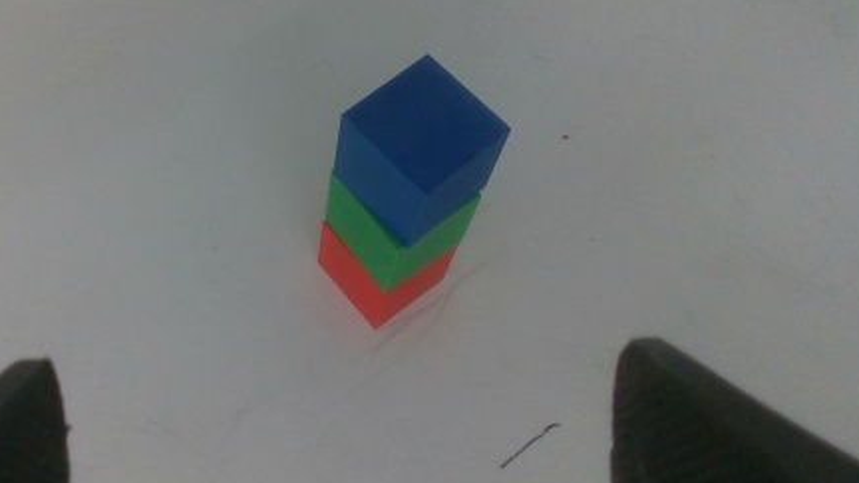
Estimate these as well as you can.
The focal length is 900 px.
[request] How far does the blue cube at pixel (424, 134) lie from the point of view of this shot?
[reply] About 34.9 centimeters
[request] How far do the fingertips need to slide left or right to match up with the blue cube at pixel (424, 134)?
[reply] Right: 3.9 centimeters
